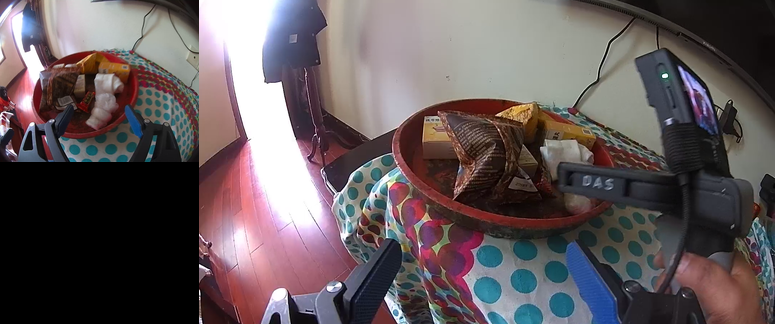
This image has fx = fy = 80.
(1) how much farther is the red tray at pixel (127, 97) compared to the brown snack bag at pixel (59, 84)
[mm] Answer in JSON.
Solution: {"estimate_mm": 47}
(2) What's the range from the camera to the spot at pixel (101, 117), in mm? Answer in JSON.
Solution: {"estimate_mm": 128}
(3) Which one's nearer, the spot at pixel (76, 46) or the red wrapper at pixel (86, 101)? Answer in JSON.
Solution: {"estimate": "red wrapper at pixel (86, 101)"}
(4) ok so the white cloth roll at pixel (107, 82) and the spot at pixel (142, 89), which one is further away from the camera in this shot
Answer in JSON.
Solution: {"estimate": "spot at pixel (142, 89)"}
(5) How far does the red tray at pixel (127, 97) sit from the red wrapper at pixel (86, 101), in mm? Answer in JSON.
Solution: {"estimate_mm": 104}
